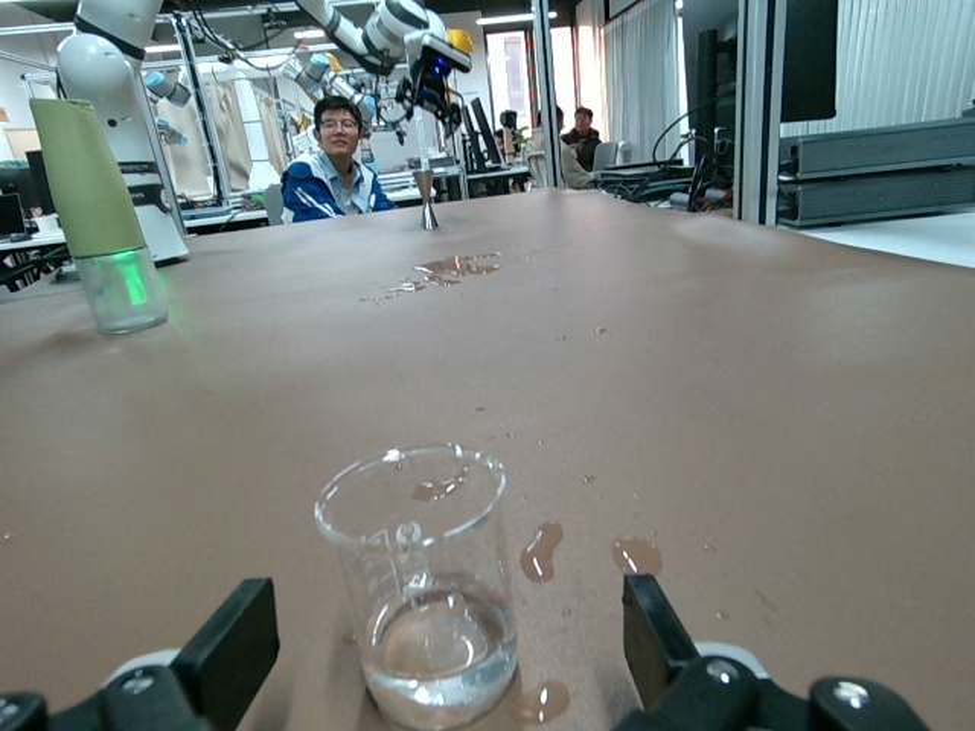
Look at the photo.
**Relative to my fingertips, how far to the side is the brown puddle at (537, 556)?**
1.1 inches to the right

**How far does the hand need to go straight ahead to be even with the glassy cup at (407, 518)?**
3.3 inches

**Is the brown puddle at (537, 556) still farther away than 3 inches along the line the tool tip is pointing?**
no

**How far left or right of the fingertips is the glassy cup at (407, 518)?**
0.9 inches to the left

